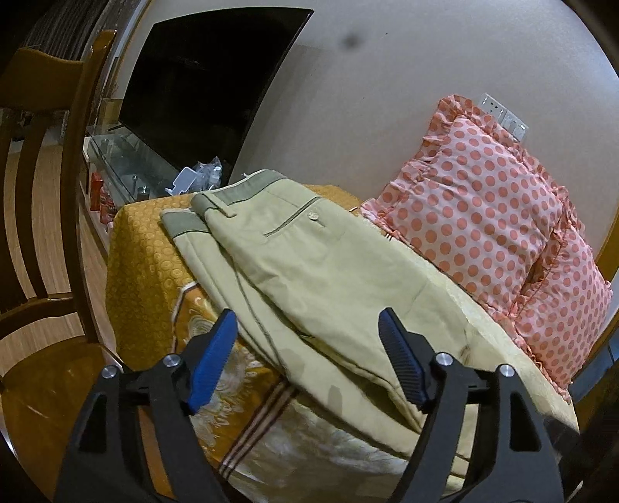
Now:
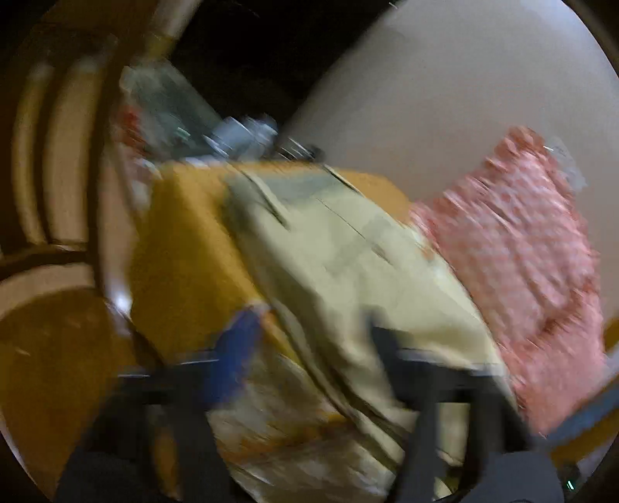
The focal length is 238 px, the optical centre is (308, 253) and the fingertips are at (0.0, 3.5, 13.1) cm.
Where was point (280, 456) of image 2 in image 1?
[251, 441]
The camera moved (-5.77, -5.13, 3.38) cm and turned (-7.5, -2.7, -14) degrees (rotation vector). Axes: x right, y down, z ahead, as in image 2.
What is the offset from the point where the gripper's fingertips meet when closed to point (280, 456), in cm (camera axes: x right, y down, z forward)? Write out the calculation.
Same point in image 1: (251, 441)
Lens distortion: too large to triangulate
Depth by eye ≈ 14.4 cm
Right of the camera ≈ -2.4 cm
Down from the camera ≈ 17.0 cm
Offset = (right, down, depth) - fingertips = (-2.4, 17.0, 14.4) - (0.0, 3.5, 13.1) = (-2.4, 13.5, 1.3) cm
Would closing now pinch that exact spot? no
